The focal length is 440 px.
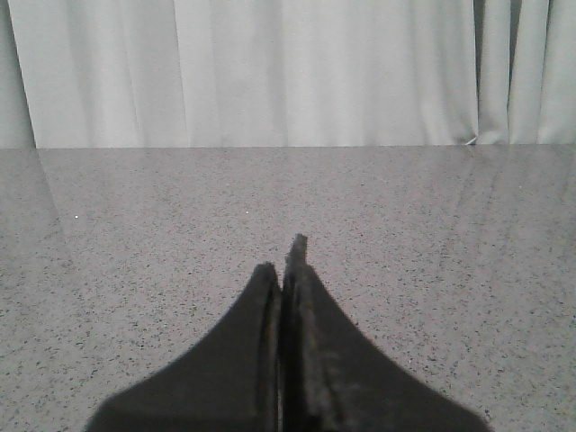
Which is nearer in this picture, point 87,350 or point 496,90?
point 87,350

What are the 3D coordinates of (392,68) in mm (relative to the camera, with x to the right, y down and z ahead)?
(178, -218, 759)

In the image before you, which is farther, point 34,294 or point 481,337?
point 34,294

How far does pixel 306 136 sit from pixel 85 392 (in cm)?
59.2

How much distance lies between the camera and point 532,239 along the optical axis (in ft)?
1.613

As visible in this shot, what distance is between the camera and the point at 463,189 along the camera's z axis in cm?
62.4

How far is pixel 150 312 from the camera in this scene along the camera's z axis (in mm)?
391

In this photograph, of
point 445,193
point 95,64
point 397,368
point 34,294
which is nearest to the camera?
point 397,368

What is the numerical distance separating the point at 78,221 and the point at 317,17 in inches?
19.48

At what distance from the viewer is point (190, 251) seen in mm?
484

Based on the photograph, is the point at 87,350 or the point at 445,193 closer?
the point at 87,350

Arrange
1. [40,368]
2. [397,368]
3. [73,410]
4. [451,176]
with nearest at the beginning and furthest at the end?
[397,368] → [73,410] → [40,368] → [451,176]

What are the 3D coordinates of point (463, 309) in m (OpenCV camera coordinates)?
(0.151, 0.098, 0.385)

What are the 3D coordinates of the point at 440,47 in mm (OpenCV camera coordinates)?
(256, -251, 751)

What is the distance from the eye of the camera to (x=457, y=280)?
424 mm

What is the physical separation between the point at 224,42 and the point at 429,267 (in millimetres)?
506

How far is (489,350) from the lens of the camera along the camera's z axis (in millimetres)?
340

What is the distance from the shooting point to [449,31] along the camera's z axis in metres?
0.732

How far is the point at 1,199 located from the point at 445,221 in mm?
602

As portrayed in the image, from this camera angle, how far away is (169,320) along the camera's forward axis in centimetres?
38.0

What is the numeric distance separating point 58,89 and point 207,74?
27.5 cm

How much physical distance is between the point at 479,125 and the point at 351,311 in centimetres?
55.1

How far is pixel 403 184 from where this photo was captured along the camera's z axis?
646 millimetres
